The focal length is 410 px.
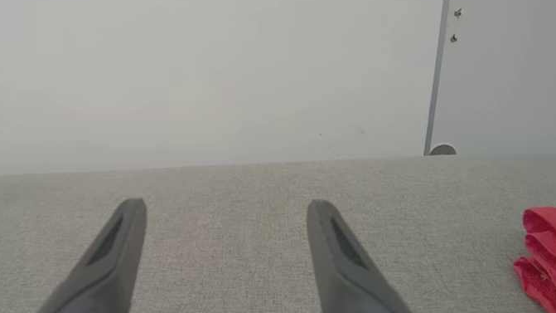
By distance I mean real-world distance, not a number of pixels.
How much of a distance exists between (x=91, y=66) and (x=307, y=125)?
348mm

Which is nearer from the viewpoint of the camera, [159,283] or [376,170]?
[159,283]

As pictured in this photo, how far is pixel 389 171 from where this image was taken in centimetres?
42.8

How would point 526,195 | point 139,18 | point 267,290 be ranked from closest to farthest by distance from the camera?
point 267,290
point 526,195
point 139,18

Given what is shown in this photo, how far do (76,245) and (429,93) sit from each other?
531 millimetres

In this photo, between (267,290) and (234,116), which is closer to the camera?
(267,290)

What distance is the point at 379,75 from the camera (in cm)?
62.7

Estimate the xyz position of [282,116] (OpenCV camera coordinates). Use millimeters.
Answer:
(7, -63, 649)

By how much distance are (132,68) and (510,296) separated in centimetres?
53.4

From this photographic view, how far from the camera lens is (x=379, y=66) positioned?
2.039ft

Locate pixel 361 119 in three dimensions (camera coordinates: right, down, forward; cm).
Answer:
(12.8, -5.7, 65.8)

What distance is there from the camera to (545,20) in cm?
58.7

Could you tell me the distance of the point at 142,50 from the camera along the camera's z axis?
58.7 centimetres

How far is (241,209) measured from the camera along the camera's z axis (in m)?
0.369

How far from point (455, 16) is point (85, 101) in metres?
0.557

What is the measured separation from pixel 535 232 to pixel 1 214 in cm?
45.8

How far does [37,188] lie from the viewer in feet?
1.406

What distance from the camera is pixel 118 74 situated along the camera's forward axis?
599mm

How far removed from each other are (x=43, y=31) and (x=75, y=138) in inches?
7.00

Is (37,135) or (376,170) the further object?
(37,135)

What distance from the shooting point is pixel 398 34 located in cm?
60.1

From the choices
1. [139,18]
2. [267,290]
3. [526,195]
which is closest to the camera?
[267,290]

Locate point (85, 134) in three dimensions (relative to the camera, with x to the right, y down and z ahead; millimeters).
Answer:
(-317, -35, 641)
